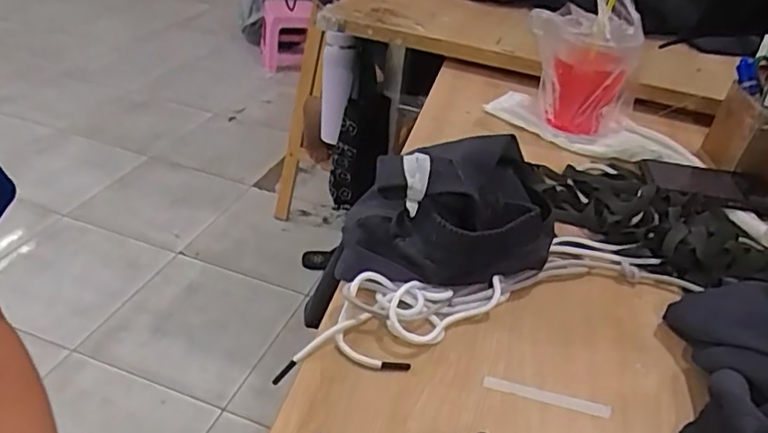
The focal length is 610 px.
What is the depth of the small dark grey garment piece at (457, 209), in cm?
60.3
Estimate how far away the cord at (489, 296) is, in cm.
55.7
